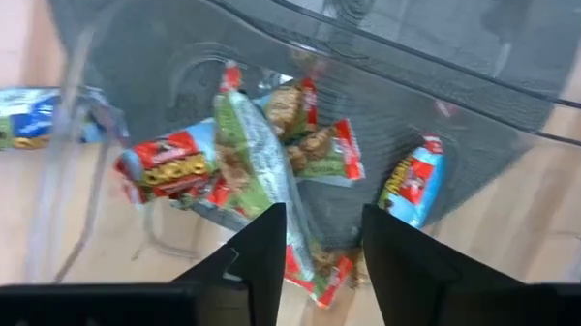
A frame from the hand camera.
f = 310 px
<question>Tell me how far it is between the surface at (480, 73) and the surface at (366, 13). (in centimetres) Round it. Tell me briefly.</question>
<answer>approx 10 cm</answer>
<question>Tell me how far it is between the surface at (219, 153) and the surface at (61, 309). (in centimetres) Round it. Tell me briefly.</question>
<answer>approx 14 cm</answer>
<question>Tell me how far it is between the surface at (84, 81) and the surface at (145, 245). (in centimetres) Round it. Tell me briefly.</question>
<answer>approx 11 cm</answer>
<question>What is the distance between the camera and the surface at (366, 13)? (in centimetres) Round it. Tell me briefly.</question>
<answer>Maybe 21 cm.</answer>
